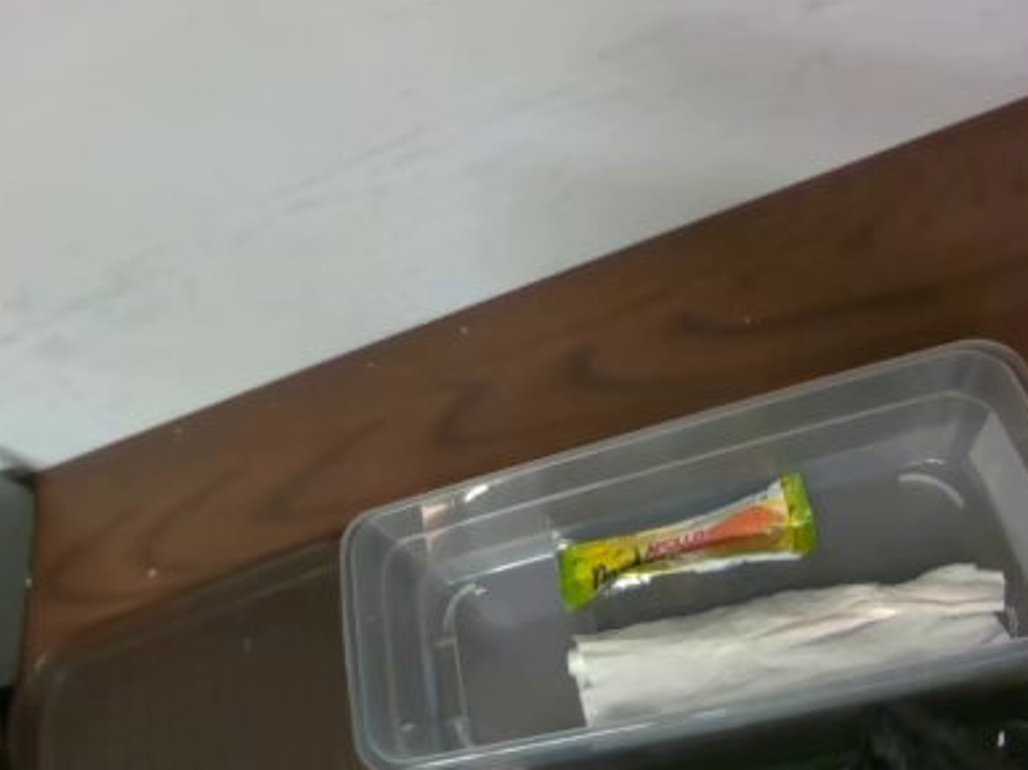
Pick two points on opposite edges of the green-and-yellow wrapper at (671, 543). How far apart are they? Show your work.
Actual size ≈ 13.1 cm
Endpoints: (562, 570), (810, 511)
Size in the image = √((810 − 562)² + (570 − 511)²) = 255 px
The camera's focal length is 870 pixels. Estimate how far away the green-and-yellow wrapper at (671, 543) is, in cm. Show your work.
Depth = focal length × actual size ÷ size in the image = 870 × 13.1 ÷ 255 = 44.7 cm
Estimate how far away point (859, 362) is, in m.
0.486
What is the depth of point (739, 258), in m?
0.545
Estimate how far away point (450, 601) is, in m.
0.513
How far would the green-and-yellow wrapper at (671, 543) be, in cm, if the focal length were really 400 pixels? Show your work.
Depth = focal length × actual size ÷ size in the image = 400 × 13.1 ÷ 255 = 20.5 cm
